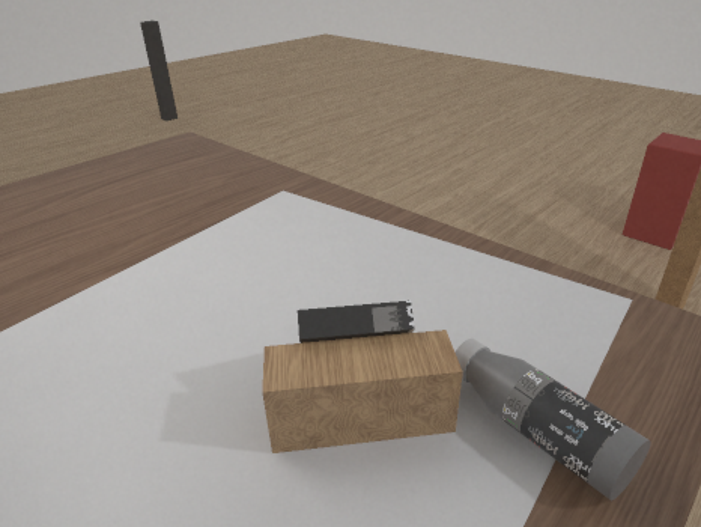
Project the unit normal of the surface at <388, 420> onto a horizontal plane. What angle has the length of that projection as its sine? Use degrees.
90
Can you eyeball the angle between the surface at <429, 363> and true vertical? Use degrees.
90
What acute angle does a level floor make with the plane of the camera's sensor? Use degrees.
58
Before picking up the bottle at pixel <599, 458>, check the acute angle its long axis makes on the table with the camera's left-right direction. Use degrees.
53
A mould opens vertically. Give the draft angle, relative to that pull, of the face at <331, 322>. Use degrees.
54
